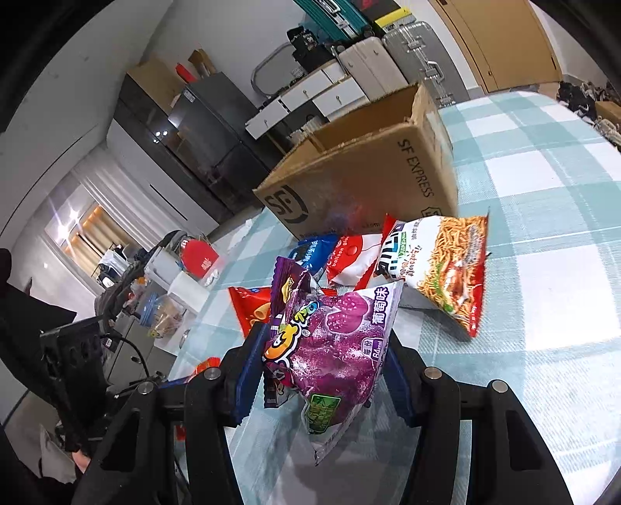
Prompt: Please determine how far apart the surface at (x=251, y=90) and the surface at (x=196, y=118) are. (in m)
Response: 0.614 metres.

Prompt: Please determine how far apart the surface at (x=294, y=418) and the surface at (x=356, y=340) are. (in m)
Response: 0.121 metres.

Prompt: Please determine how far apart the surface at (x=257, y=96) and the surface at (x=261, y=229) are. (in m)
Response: 2.183 metres.

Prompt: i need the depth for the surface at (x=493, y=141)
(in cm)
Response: 21.8 centimetres.

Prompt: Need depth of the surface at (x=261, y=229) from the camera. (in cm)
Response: 49.8 centimetres.

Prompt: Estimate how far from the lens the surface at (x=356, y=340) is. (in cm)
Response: 9.6 centimetres.

